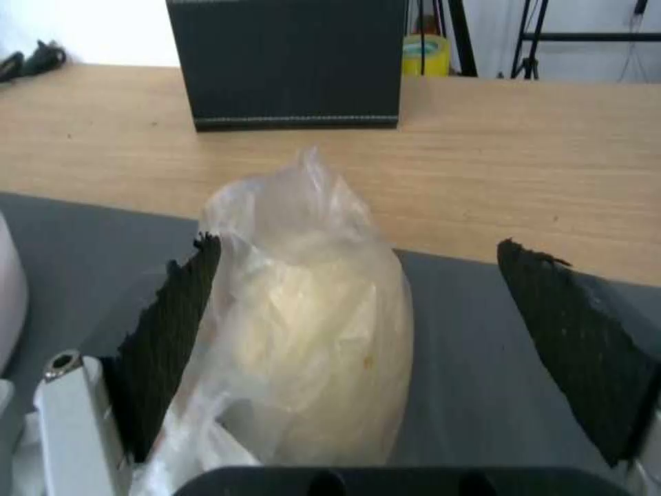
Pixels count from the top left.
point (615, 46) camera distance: 2053 millimetres
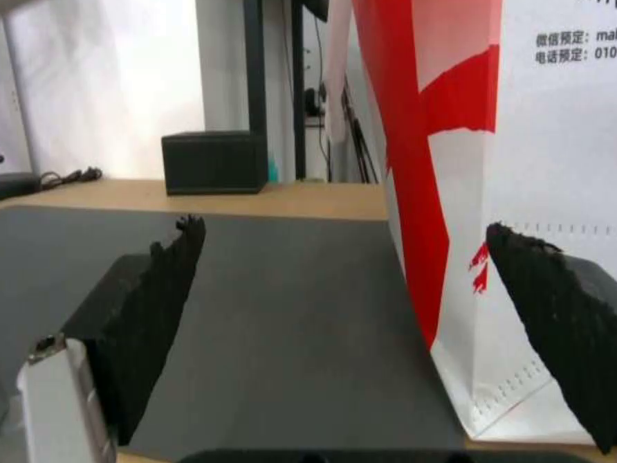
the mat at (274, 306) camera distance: 367 millimetres
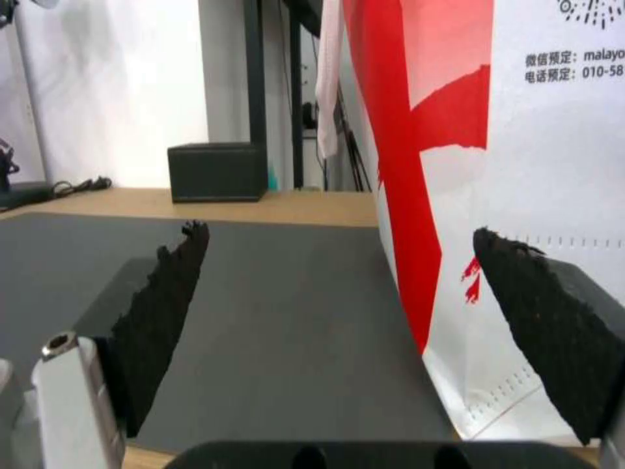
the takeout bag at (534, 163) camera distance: 174 millimetres
